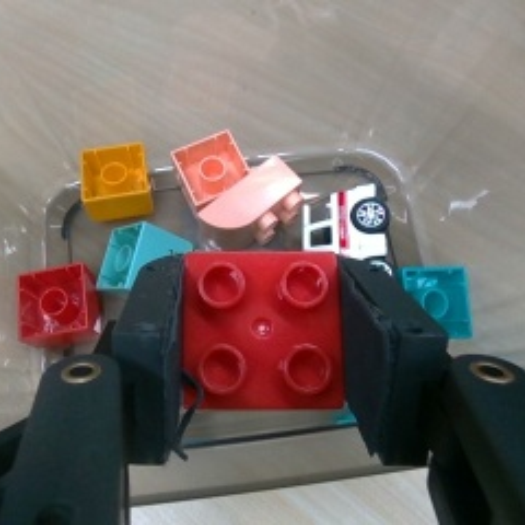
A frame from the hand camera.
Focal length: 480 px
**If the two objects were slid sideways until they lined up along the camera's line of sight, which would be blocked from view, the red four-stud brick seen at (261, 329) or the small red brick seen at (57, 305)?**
the small red brick

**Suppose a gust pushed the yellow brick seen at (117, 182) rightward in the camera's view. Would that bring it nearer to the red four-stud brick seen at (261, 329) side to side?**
yes

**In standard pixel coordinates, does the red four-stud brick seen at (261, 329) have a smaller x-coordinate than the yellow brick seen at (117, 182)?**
no

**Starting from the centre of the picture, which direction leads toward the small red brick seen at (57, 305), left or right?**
left

